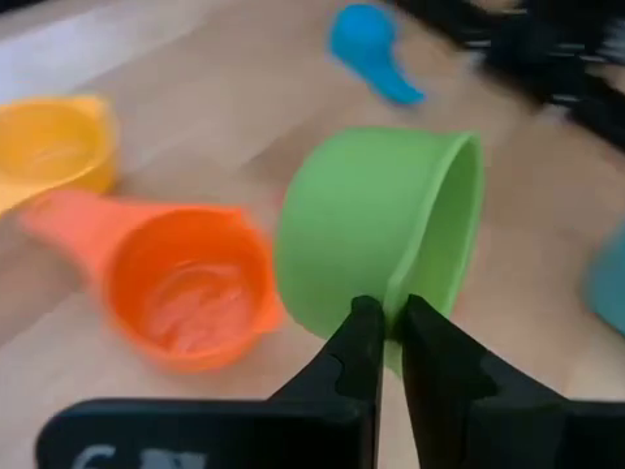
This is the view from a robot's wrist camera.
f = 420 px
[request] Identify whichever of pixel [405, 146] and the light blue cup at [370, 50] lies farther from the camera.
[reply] the light blue cup at [370, 50]
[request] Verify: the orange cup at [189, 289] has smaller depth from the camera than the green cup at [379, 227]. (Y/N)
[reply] N
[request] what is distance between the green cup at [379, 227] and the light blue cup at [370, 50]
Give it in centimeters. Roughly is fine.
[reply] 34cm
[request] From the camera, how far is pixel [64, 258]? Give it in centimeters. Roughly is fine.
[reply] 27cm
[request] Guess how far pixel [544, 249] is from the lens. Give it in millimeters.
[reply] 333mm
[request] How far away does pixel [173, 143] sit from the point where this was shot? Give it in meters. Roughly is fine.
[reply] 0.33m
